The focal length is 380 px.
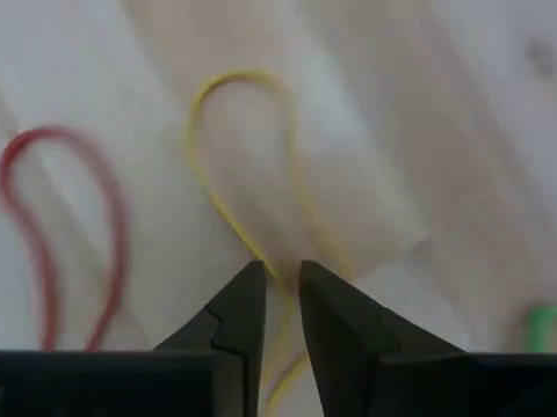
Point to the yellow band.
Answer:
(236, 151)

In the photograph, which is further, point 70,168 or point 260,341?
point 70,168

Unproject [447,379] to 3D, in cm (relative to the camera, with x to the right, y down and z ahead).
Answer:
(1.9, 1.9, 4.3)

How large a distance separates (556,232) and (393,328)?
0.087 metres

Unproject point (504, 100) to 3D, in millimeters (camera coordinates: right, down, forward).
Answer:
(69, -33, 122)

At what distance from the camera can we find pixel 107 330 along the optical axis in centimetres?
11.0

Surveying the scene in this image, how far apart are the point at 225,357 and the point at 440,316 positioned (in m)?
0.101

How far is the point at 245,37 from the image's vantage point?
0.371 ft

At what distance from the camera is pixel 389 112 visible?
11.8 cm

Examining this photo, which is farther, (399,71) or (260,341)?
(399,71)

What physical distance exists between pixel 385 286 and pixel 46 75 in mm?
121

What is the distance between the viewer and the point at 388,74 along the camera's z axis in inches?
4.64

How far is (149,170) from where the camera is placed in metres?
0.111

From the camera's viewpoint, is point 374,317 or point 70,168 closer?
point 374,317

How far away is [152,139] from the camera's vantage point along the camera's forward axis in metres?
0.111

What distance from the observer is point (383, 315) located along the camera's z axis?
74 mm

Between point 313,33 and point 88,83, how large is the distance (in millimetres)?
69

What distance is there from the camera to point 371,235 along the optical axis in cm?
11.8
